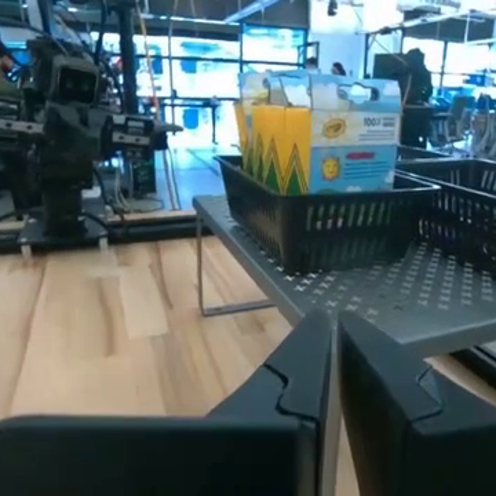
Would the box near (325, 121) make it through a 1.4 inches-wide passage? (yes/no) No
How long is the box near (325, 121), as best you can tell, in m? 0.096 meters
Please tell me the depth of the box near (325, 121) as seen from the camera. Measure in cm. 25.3 centimeters
